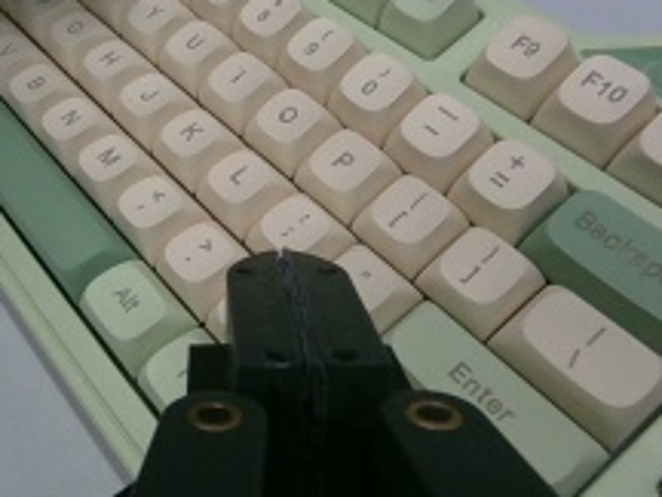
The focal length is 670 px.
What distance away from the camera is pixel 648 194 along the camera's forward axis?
0.144 m

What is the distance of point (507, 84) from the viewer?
0.155 m

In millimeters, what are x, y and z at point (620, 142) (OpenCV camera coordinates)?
(58, -21, 147)

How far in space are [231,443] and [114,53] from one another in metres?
0.141

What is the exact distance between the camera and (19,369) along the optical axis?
6.26 inches

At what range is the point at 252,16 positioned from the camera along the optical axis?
17.4 cm

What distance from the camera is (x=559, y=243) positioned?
5.26 inches

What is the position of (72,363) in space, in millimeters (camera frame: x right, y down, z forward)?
(-56, 25, 137)

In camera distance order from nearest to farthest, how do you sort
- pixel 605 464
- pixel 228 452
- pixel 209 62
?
1. pixel 228 452
2. pixel 605 464
3. pixel 209 62

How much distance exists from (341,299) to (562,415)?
0.175ft

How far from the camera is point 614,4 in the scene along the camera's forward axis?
216mm

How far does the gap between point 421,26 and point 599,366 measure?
0.088 meters

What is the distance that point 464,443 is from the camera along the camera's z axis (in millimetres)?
66

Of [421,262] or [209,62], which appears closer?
[421,262]

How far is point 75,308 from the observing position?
14.4 cm

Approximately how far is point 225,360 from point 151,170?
8.6 cm

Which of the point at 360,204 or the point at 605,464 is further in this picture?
the point at 360,204

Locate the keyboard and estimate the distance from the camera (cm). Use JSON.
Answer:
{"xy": [311, 127], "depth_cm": 15.5}
